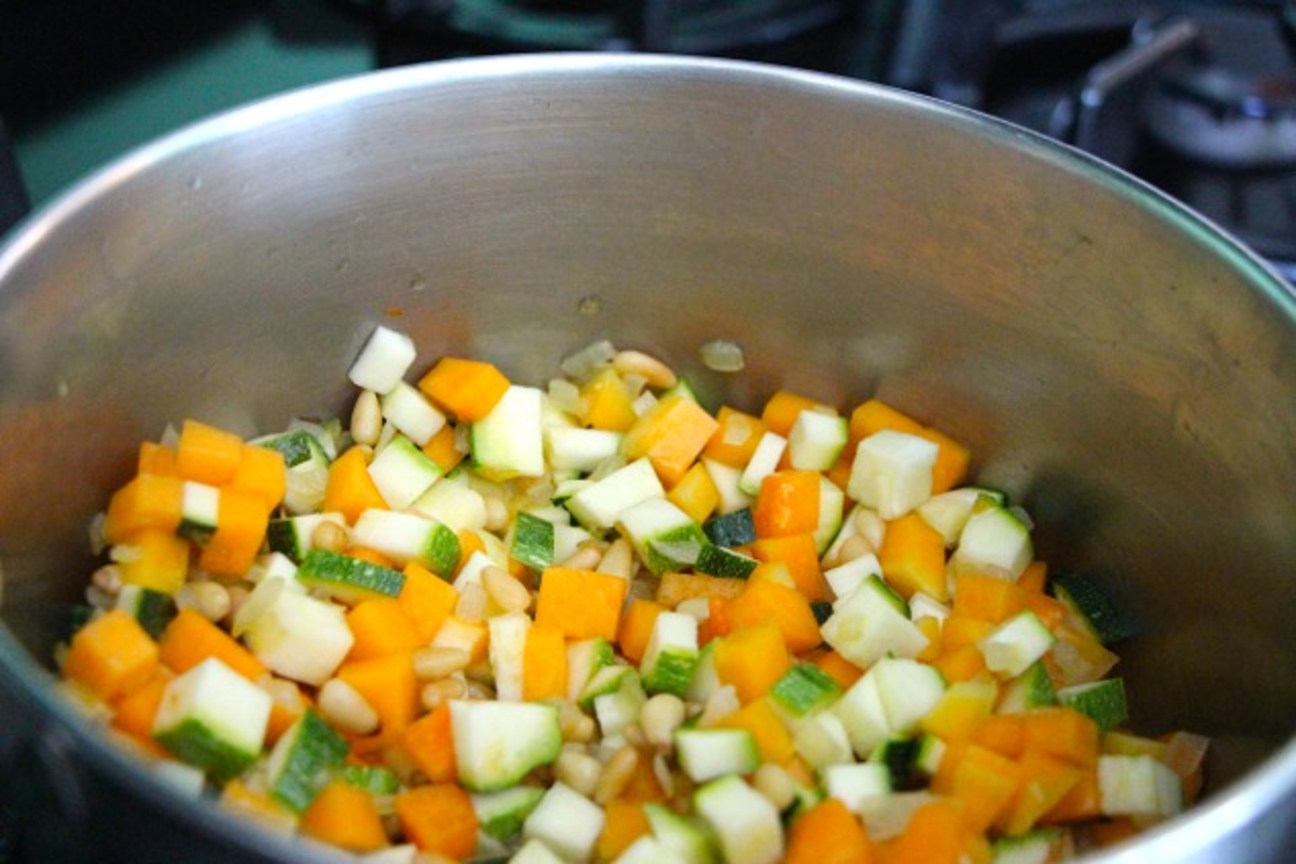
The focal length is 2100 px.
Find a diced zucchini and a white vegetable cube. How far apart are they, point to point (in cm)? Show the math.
Diced zucchini: pixel (213, 720), depth ≈ 26.7 cm
White vegetable cube: pixel (293, 632), depth ≈ 28.8 cm
Offset in the image plane ≈ 1.1 cm
Depth offset = 28.8 - 26.7 = 2.1 cm
Straight-line distance = sqrt(offset in the image plane^2 + depth offset^2) = sqrt(1.1^2 + 2.1^2) = 2.4 cm
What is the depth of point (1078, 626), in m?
0.320
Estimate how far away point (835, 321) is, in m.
0.336
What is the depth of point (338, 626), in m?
0.292
